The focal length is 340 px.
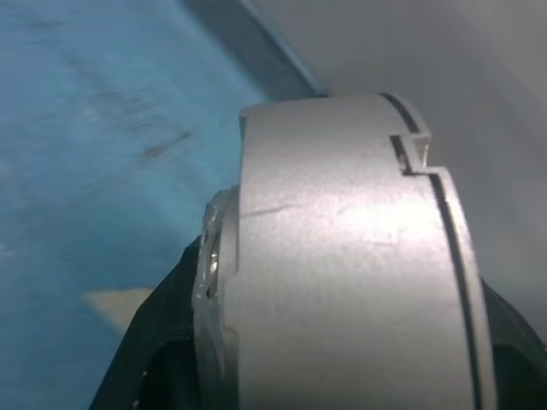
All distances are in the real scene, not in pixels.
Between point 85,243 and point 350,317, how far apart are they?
11.9 cm

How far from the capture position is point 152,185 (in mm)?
182

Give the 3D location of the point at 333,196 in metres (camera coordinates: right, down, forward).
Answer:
(0.011, -0.002, 0.062)

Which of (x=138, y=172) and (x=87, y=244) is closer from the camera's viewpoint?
(x=87, y=244)

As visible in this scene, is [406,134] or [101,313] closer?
[406,134]

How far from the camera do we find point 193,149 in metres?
0.233

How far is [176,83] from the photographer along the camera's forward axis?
0.893ft

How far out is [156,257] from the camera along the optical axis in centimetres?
15.6

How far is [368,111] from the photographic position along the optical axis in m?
0.073

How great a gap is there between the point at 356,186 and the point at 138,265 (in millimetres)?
116

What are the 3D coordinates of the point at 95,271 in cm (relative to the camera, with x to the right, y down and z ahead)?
(-7.1, 2.4, 13.1)

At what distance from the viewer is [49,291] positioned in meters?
0.114

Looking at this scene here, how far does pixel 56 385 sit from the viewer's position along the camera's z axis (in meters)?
0.101

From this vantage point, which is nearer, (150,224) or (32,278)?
(32,278)

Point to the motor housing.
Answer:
(343, 273)

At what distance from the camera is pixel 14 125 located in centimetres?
14.1

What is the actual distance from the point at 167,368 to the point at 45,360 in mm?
66

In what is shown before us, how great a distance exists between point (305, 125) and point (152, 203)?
126 mm
